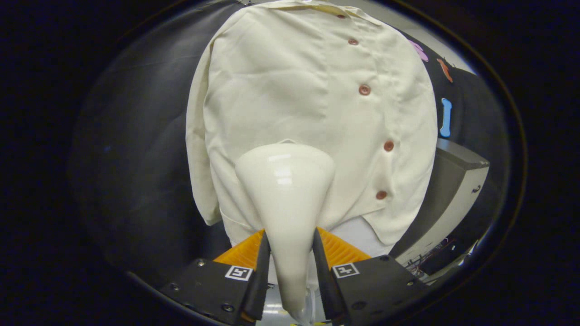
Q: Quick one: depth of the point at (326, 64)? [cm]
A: Along the camera's viewing axis, the point at (326, 64) is 11.6 centimetres out.
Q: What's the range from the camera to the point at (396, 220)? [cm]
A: In camera coordinates, the point at (396, 220) has a depth of 17.2 centimetres.
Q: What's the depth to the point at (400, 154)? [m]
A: Looking through the camera, the point at (400, 154) is about 0.151 metres away.
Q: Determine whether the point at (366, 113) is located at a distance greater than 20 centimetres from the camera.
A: no
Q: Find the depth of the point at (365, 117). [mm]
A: The camera sees the point at (365, 117) at a depth of 135 millimetres.
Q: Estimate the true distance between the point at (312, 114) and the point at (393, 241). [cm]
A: Measured point to point, the point at (312, 114) and the point at (393, 241) are 26.3 centimetres apart.
